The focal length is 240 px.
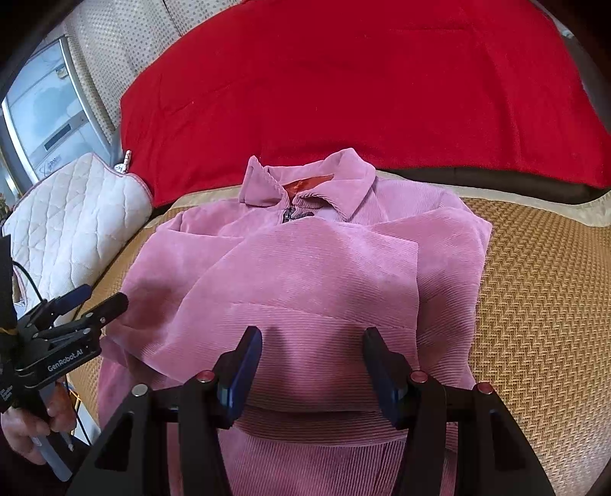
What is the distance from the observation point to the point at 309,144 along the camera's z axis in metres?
0.360

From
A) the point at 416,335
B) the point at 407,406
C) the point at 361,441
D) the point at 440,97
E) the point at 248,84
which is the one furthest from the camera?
the point at 248,84

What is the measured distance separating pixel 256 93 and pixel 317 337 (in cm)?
46.5

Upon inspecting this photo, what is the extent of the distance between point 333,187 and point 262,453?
22.0 centimetres

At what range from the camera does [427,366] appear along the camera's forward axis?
107mm

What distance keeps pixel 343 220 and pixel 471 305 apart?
0.125 metres

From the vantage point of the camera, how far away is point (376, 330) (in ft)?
0.350

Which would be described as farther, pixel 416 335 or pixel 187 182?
pixel 187 182

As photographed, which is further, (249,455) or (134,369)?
(134,369)

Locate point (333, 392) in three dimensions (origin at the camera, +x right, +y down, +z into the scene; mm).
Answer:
(12, 60, 101)

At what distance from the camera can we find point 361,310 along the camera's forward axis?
4.78 inches

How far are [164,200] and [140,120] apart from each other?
0.330 metres

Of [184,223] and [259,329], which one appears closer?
[259,329]

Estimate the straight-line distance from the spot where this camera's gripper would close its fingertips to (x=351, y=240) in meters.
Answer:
0.060

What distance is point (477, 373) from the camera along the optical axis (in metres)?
0.114

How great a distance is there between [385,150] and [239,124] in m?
0.292

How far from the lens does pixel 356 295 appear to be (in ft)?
0.408

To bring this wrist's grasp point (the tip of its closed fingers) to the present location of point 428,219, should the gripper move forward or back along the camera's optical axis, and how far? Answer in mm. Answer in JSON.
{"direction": "forward", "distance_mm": 33}

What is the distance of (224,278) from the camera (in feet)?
0.489

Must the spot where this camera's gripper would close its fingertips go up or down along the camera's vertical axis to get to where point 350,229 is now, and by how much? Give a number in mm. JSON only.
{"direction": "up", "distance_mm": 61}

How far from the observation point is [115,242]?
42.5cm

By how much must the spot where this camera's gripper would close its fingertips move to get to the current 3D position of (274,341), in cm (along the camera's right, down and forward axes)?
(-1.9, 0.2, -1.1)

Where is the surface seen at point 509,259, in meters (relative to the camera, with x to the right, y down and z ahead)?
(0.181, -0.007, 0.154)

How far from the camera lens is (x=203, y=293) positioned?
14.9 centimetres

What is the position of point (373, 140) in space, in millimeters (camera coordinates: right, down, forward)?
(100, -196, 314)

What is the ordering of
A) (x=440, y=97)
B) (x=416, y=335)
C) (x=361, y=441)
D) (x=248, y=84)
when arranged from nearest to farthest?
(x=361, y=441)
(x=416, y=335)
(x=440, y=97)
(x=248, y=84)

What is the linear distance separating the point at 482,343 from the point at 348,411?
10.7 centimetres
